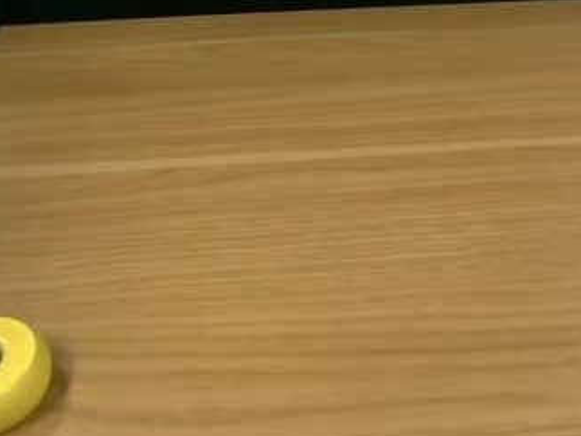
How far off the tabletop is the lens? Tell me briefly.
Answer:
The camera is at 23.1 centimetres.
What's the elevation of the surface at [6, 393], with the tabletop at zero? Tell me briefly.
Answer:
Its height is 1.9 centimetres.
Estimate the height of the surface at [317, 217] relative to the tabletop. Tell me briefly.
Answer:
Its height is 0.0 centimetres.
